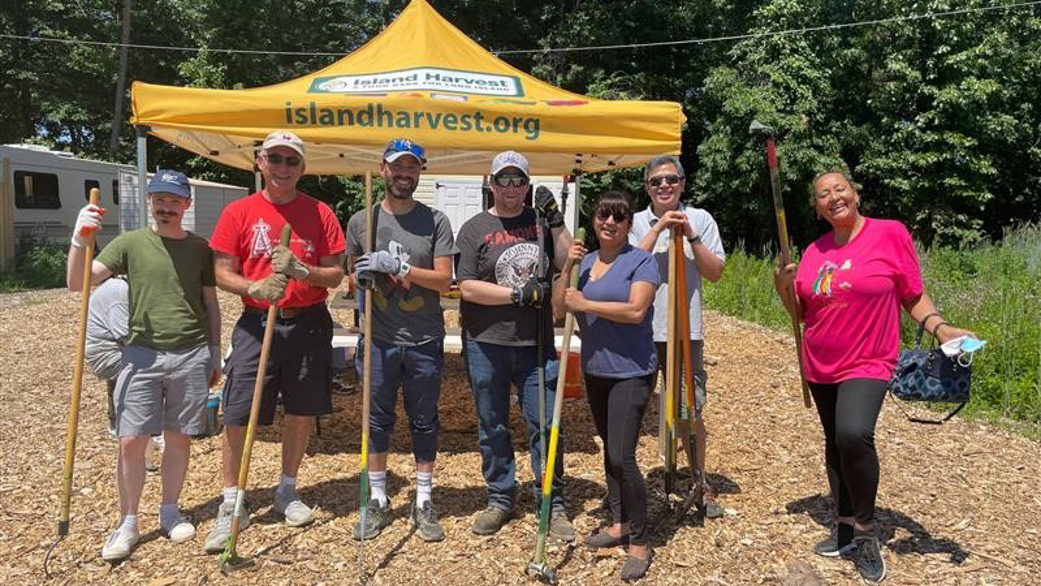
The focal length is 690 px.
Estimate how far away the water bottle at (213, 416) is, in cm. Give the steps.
Endpoints: (214, 391), (212, 435)
Physical size ≈ 24.2 cm
Apparent size = √((214 - 212)² + (435 - 391)²) = 44 px
Distance from the camera = focal length × physical size / apparent size = 690 × 24.2 / 44 = 379.5 cm
